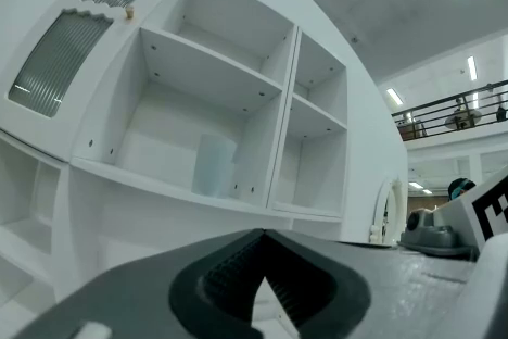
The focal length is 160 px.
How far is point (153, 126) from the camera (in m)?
0.457
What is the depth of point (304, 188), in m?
0.630
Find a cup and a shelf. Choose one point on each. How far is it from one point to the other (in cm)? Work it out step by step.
Cup: pixel (214, 165), depth ≈ 31.5 cm
Shelf: pixel (159, 186), depth ≈ 25.5 cm
Gap in the image plane ≈ 9.1 cm
Depth gap = 31.5 - 25.5 = 6.0 cm
Straight-line distance = √(gap in the image plane² + depth gap²) = √(9.1² + 6.0²) = 10.9 cm
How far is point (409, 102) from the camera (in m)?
4.085
